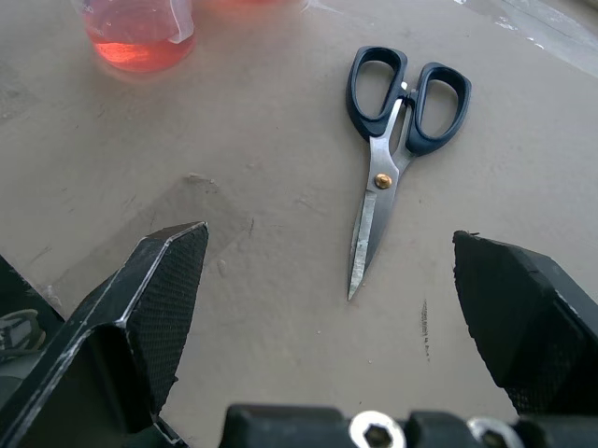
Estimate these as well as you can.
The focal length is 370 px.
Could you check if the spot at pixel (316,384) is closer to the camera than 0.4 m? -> Yes
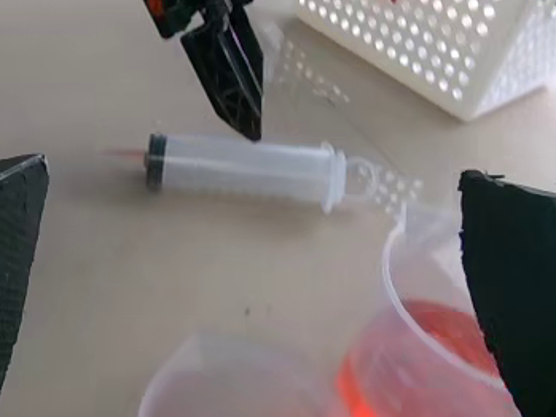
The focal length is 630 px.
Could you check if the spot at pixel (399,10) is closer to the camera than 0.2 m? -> No
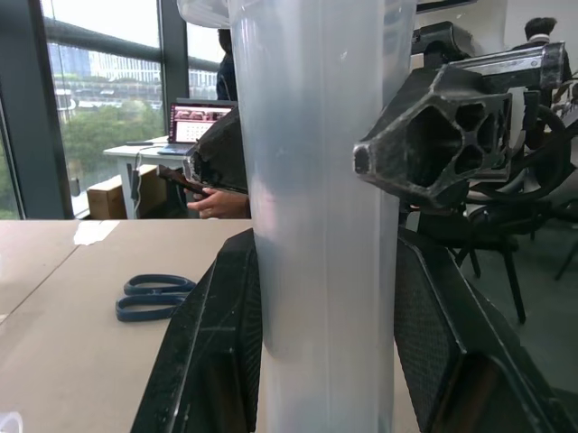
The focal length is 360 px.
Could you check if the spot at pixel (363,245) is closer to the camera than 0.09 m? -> Yes
